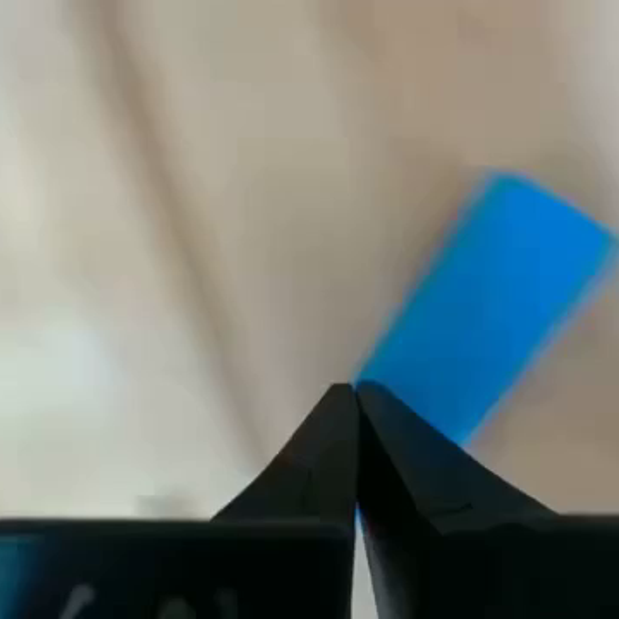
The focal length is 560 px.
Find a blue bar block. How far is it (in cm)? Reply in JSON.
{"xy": [527, 251], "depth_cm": 10.3}
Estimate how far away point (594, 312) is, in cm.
10.6
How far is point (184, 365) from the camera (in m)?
0.14
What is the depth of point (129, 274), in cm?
14.8
